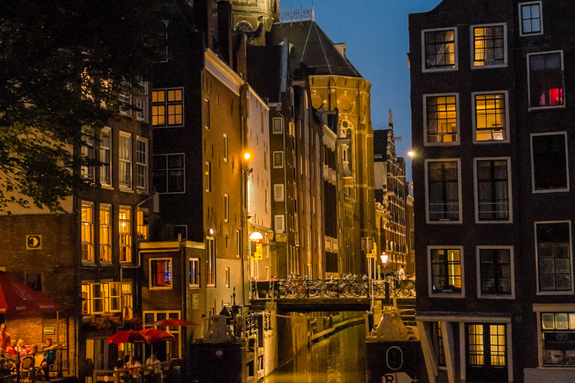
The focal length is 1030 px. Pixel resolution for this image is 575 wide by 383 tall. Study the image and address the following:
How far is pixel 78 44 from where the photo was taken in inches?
1174

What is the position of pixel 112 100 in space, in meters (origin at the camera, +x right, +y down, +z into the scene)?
(-5.74, -3.00, 33.37)

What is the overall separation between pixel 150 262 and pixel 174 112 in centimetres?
892

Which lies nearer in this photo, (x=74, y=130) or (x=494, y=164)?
(x=74, y=130)

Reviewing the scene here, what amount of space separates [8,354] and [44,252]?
20.7ft

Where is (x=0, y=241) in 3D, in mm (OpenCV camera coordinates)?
(-12233, 2122, 43251)

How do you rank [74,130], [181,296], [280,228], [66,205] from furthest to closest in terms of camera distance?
[280,228]
[181,296]
[66,205]
[74,130]

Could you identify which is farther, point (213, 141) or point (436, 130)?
point (213, 141)

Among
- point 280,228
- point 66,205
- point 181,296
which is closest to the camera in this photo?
point 66,205

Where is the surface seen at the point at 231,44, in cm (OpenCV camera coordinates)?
(-360, -944, 6564)

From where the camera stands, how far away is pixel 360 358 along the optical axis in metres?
72.8

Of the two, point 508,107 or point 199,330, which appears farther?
point 199,330

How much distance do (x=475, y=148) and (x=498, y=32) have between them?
5004 mm

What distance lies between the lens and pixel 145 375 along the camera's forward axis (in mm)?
44093

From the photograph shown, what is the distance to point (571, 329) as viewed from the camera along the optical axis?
139 ft

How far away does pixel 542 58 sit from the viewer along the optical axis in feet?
143

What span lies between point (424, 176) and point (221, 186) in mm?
18549

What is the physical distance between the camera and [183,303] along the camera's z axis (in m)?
51.7

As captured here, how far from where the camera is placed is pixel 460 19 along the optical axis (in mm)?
44620

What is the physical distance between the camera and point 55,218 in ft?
141

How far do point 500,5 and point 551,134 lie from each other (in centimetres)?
594

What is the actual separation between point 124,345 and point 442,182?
17.0 meters

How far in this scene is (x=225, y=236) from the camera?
6122 centimetres
